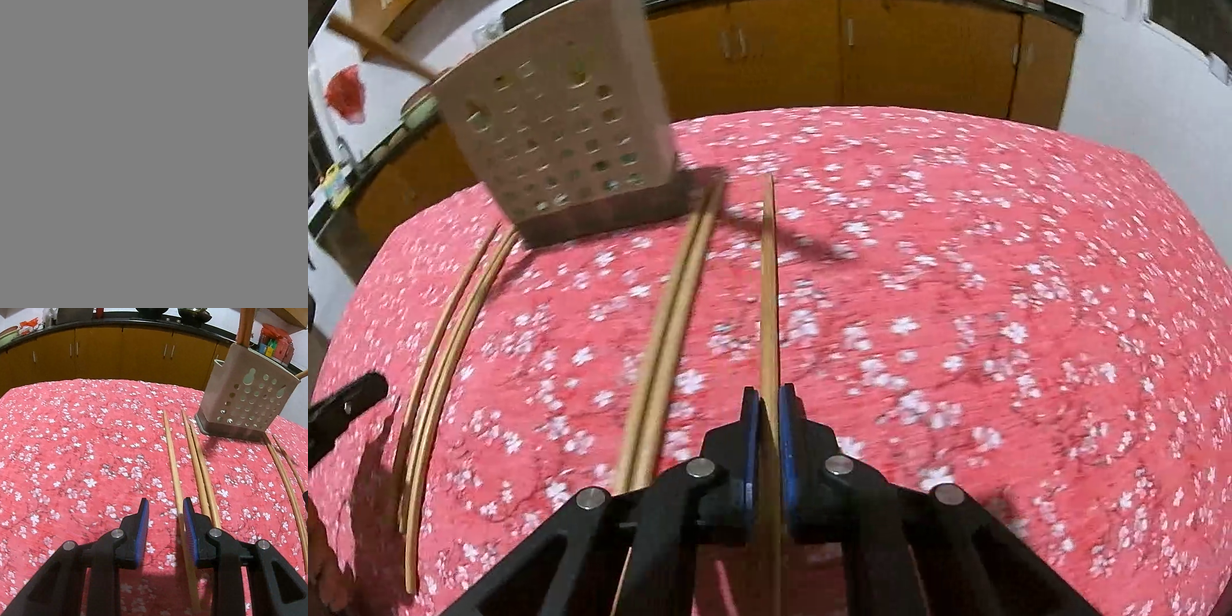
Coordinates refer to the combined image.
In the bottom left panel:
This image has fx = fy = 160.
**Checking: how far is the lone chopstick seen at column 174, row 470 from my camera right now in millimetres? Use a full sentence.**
From the lens, the lone chopstick seen at column 174, row 470 is about 179 millimeters away.

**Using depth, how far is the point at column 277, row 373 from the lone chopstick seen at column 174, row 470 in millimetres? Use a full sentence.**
Measured point to point, the point at column 277, row 373 and the lone chopstick seen at column 174, row 470 are 193 millimeters apart.

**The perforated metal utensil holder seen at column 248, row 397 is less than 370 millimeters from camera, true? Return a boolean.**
true

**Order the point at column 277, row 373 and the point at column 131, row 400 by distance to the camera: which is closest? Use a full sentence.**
Comparing how far the point at column 277, row 373 and the point at column 131, row 400 are from the camera, the nearer is the point at column 277, row 373.

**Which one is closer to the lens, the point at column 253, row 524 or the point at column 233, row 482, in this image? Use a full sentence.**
Of the two, the point at column 253, row 524 and the point at column 233, row 482, the one nearest the camera is the point at column 253, row 524.

